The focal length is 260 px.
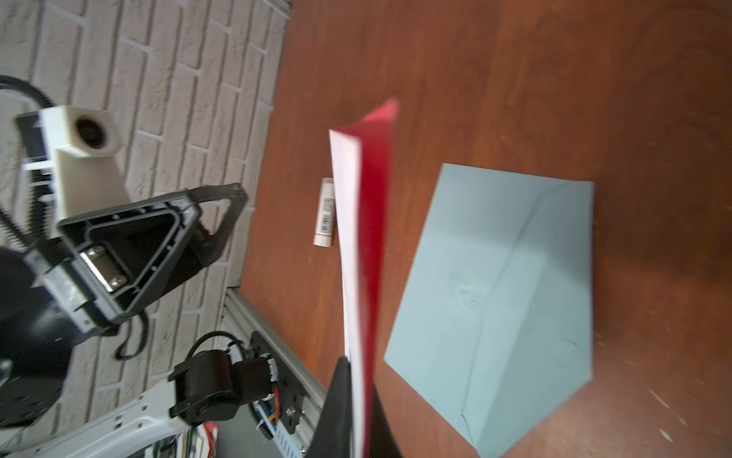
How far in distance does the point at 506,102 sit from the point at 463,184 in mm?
78

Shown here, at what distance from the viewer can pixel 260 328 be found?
0.523 m

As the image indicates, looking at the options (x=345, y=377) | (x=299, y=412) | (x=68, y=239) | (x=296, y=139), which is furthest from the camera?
(x=296, y=139)

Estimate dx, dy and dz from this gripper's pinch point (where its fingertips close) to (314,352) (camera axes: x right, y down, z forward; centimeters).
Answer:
(-5.4, 13.5, 30.1)

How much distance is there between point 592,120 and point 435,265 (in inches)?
6.47

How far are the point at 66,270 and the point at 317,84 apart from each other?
17.59 inches

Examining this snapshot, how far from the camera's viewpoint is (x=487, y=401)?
0.217 meters

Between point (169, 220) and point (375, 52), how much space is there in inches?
13.51

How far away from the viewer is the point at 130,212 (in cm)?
15.8

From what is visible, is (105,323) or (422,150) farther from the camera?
(422,150)

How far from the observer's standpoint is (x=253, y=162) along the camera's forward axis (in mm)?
700

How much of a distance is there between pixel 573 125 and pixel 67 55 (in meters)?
0.753

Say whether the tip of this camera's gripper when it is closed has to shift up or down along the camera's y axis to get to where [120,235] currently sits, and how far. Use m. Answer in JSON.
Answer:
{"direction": "up", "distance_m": 0.043}

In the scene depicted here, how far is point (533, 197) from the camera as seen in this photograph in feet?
0.693

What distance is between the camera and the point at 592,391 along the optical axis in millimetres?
173

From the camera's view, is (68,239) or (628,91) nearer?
(68,239)

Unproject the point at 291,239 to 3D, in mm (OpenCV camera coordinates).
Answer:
(-112, 28, 489)

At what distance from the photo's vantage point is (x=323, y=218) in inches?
15.18

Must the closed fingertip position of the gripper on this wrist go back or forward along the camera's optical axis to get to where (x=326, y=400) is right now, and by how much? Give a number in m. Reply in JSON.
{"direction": "back", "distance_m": 0.023}

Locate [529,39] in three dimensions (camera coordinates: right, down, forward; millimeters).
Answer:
(160, -153, 228)

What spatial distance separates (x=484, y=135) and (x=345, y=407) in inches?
10.00

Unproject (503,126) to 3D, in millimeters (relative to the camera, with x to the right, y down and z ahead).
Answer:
(141, -83, 236)

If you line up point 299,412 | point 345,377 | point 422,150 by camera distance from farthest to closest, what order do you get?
1. point 299,412
2. point 422,150
3. point 345,377

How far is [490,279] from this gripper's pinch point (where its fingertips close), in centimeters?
18.2

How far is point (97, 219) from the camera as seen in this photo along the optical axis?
155 millimetres

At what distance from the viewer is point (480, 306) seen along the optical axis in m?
0.230
